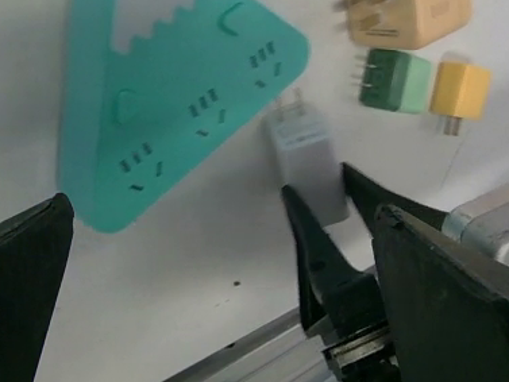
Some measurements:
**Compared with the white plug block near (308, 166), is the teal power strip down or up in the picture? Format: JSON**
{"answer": "up"}

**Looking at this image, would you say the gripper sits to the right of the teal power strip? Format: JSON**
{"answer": true}

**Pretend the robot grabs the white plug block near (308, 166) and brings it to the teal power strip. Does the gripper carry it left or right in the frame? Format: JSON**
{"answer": "left"}

